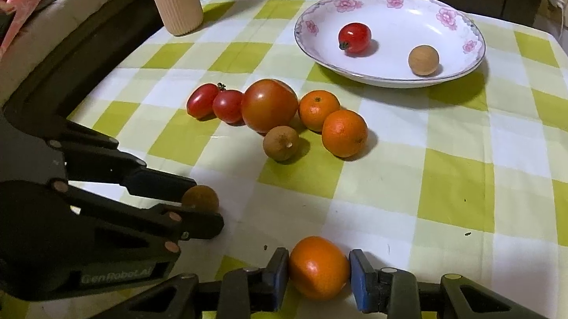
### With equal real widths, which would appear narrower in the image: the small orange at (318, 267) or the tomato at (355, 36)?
the tomato

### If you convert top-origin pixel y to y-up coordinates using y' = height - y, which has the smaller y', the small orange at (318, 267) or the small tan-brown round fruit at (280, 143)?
the small orange

